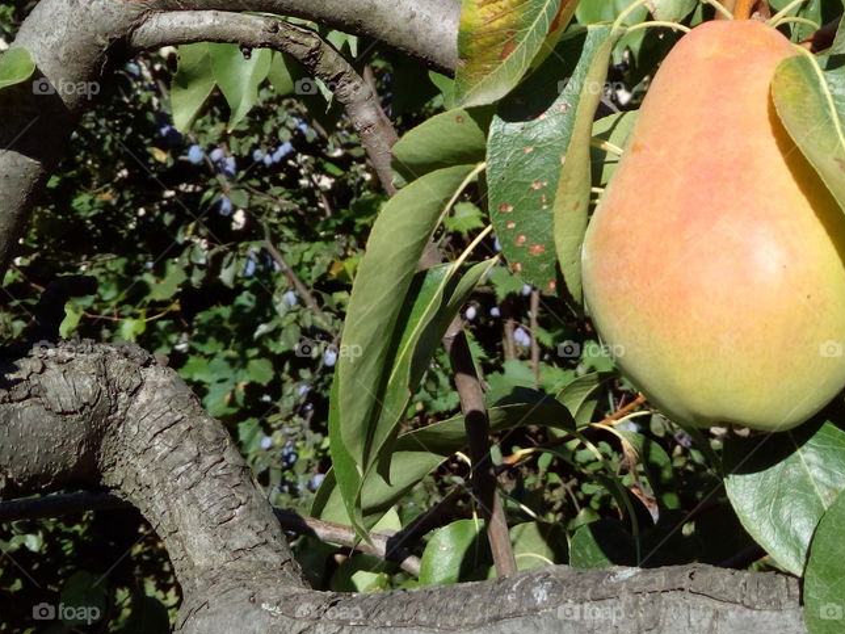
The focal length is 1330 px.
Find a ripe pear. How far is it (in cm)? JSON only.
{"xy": [724, 248], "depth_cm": 30.5}
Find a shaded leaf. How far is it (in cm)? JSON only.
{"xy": [382, 318], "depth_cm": 36.6}
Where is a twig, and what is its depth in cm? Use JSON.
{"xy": [293, 47], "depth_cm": 41.1}
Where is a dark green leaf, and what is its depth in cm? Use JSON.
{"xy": [791, 485], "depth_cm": 35.5}
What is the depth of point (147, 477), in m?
0.41
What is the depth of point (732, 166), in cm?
31.5
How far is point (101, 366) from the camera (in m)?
0.41
